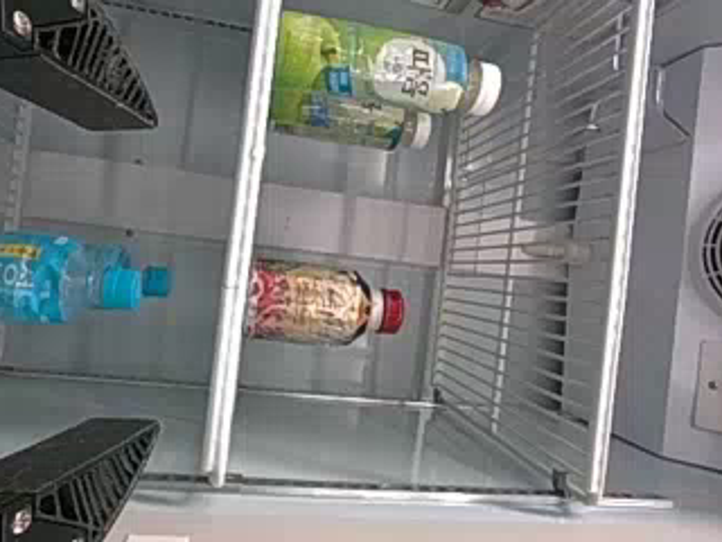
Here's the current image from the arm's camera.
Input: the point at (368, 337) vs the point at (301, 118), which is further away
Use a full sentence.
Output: Between the point at (301, 118) and the point at (368, 337), the one that lies farther from the camera is the point at (368, 337).
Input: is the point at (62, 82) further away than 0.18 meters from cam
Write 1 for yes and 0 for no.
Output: 0
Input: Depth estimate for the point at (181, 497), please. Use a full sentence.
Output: The depth of the point at (181, 497) is 0.329 meters.
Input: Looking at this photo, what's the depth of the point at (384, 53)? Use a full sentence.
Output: The point at (384, 53) is at a depth of 0.354 meters.
